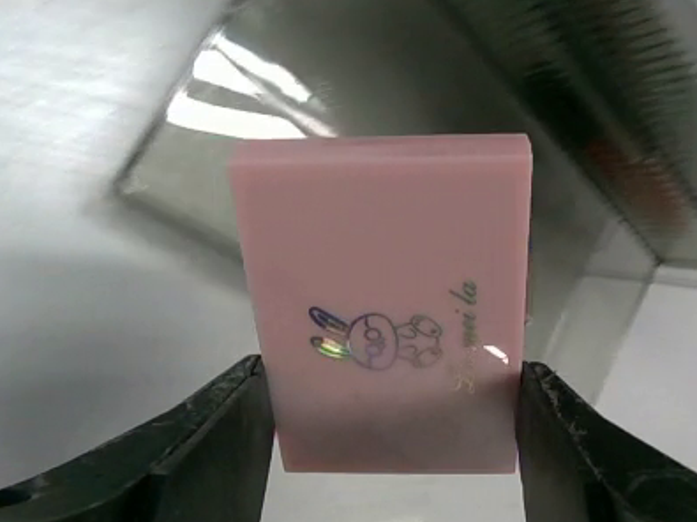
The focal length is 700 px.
The distance between the lens and pixel column 524, row 274 is 12.3 centimetres.
By my estimate, pixel column 563, row 240 is 38.1 centimetres from the camera.
Pixel column 682, row 279 lies at roughly 42.6 centimetres from the camera.
The distance of pixel column 168, row 494 from pixel column 682, row 279 is about 41.4 centimetres.
The distance between the lens and pixel column 168, row 494 is 8.7 centimetres.
